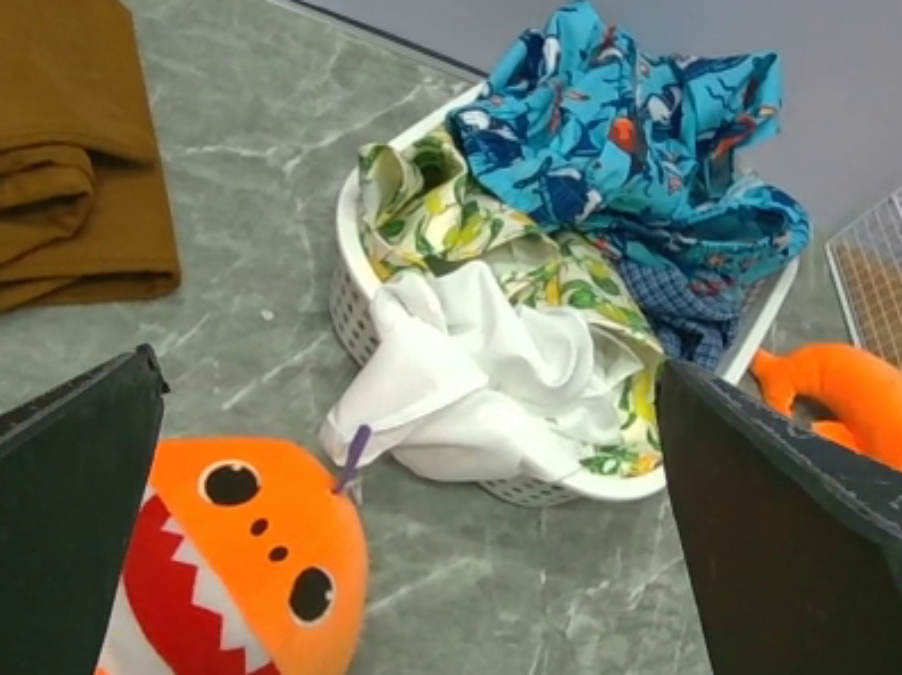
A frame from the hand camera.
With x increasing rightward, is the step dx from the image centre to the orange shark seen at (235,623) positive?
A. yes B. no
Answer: B.
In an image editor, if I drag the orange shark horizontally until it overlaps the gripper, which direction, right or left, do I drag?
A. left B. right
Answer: B.
